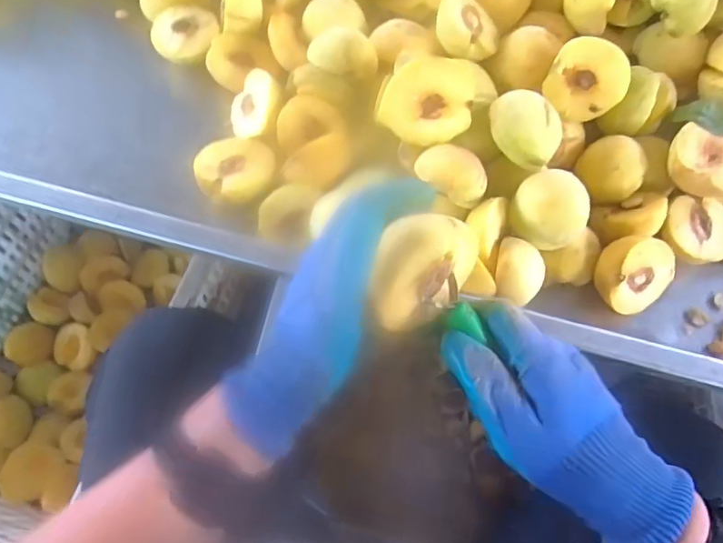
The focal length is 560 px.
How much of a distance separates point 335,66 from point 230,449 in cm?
35.5

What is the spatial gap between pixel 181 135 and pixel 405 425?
15.07 inches

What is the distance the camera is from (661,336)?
482mm

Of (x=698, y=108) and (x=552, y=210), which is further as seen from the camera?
(x=698, y=108)

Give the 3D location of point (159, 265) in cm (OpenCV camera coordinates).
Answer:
(-32.9, -1.0, 91.6)

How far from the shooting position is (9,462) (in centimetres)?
76.8

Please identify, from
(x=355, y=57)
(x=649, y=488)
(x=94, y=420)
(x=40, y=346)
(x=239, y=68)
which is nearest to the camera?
(x=649, y=488)

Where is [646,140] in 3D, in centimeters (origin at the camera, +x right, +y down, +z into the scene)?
(27.5, -12.6, 53.2)

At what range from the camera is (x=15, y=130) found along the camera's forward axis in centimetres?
57.3

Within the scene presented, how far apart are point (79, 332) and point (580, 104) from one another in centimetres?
77.1

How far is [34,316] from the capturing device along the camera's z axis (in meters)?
0.879

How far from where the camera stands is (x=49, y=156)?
560mm

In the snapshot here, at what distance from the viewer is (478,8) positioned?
545 mm

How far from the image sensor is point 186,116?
23.83 inches

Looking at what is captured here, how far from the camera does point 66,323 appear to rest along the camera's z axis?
2.886ft

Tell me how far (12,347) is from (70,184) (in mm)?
455

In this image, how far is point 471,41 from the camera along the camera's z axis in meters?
0.531

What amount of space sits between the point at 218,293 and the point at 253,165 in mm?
287

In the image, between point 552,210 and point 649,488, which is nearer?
point 649,488

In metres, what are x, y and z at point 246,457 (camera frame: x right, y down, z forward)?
(-0.065, 0.106, 0.318)

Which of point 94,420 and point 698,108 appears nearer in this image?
point 94,420

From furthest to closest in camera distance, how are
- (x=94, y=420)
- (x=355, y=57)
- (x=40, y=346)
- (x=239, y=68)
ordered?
1. (x=40, y=346)
2. (x=239, y=68)
3. (x=355, y=57)
4. (x=94, y=420)

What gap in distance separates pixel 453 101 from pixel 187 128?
292 millimetres
